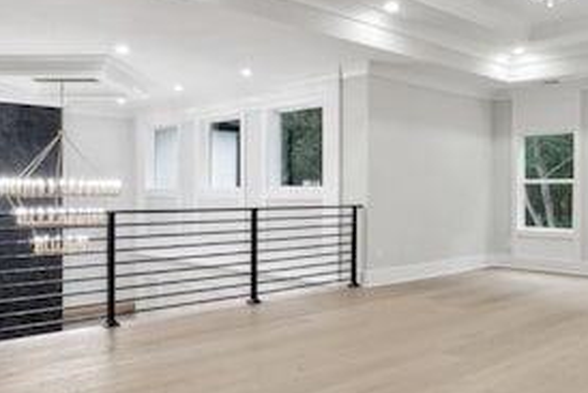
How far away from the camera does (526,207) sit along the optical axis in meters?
7.96

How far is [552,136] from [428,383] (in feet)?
18.4

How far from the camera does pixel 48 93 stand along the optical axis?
895 centimetres

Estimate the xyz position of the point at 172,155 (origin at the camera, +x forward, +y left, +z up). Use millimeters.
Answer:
(10400, 2083, 726)

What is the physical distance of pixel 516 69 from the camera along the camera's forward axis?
718 cm

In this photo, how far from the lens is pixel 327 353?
149 inches

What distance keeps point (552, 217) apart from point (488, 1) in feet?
11.7

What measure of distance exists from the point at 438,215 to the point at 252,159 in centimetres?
276

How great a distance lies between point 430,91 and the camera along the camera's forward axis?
725cm

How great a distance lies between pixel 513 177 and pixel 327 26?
417 centimetres

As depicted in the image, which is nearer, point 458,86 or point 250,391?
point 250,391

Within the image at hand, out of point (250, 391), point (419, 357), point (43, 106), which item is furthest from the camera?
point (43, 106)

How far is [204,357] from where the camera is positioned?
3.72 metres

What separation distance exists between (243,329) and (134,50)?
337 centimetres

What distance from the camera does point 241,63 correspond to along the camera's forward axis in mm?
6573

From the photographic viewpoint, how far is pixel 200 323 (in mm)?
4653

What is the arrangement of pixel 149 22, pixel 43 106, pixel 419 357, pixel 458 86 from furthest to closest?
pixel 43 106, pixel 458 86, pixel 149 22, pixel 419 357

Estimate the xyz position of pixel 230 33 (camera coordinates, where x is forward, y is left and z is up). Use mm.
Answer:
(5291, 549, 1483)

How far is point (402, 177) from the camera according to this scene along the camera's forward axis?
22.7ft

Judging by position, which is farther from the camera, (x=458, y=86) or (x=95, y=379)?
(x=458, y=86)

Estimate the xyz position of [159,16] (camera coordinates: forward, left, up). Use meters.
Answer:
(4.85, 1.08, 1.49)

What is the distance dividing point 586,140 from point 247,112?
15.1 ft

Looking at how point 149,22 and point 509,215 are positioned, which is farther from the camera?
point 509,215
